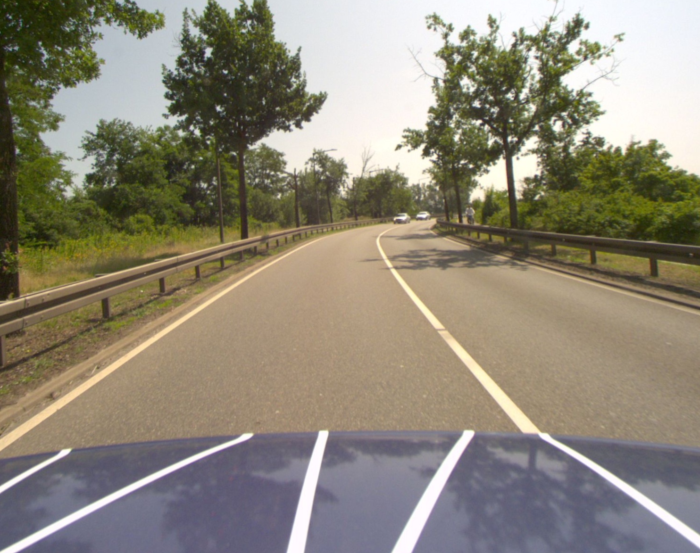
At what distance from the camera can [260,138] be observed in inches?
664

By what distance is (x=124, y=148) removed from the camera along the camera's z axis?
31044 mm

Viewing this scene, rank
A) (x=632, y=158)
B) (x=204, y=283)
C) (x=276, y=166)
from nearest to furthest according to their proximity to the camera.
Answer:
(x=204, y=283) < (x=632, y=158) < (x=276, y=166)

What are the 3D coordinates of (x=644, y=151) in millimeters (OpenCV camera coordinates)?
(14075, -6086, 20897)

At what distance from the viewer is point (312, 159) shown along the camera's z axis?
40008mm

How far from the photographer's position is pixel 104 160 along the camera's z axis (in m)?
32.5

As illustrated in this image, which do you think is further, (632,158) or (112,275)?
(632,158)

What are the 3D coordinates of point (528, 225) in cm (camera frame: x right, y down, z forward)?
(975, -292, 2425)

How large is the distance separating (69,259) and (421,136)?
2224cm

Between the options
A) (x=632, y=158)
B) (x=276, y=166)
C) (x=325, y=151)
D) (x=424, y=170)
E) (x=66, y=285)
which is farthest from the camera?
(x=276, y=166)

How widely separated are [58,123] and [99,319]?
22219mm

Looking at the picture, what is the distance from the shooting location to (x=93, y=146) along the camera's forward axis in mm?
31200

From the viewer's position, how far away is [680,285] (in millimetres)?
8484

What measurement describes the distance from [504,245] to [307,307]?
10.7 metres

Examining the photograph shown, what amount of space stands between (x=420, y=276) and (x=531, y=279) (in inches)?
98.8

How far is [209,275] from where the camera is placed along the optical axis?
38.3ft

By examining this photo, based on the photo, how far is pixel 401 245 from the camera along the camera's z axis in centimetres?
2054

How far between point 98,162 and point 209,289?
3017 cm

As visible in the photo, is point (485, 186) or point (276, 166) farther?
point (276, 166)

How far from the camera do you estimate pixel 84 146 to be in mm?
30530

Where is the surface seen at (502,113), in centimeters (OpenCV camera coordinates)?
(562, -603, 1559)

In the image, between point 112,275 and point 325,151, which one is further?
point 325,151

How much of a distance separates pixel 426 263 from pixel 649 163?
13.6 metres
